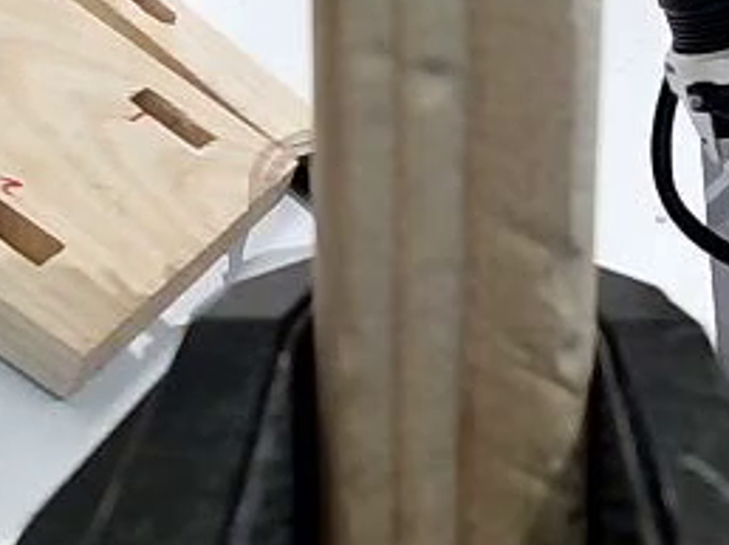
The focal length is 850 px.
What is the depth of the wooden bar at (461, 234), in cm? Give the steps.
Actual span ≈ 2.1 cm
Edge pixels: (320, 234), (591, 234)
Span in pixels = 591 - 320 = 271 px
Distance = focal length × actual span / span in pixels = 850 × 2.1 / 271 = 6.6 cm
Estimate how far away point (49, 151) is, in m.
0.31
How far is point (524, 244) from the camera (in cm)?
6.5
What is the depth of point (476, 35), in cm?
6.4
